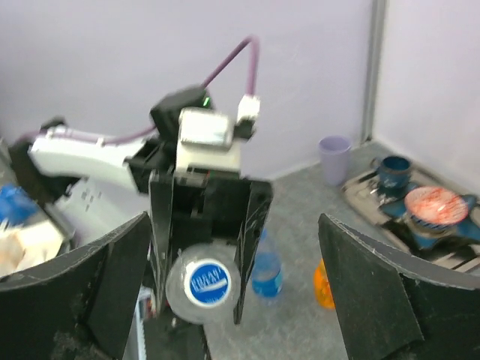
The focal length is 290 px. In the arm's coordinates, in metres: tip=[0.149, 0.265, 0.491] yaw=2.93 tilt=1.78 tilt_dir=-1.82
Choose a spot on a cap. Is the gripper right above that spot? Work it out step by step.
Cap: pixel (206, 283)
Where the gripper would land: below the image
Offset right in the image ≈ -0.029 m
Offset up in the image ≈ 0.004 m
Image right, in the arm's axes = (cos(yaw), sin(yaw)) = (cos(2.93), sin(2.93)) = (-0.978, 0.210)
Image up, in the arm's axes = (-sin(yaw), cos(yaw)) = (-0.210, -0.978)
Move = offset right * image right + offset up * image up = -0.029 * (-0.978, 0.210) + 0.004 * (-0.210, -0.978) = (0.028, -0.010) m
Goal = tip + move = (0.149, 0.265) + (0.028, -0.010) = (0.177, 0.255) m
Distance to move = sqrt(0.028^2 + (-0.010)^2) = 0.030 m
Lined up (within 0.02 m)? 0.030 >= 0.02, so no
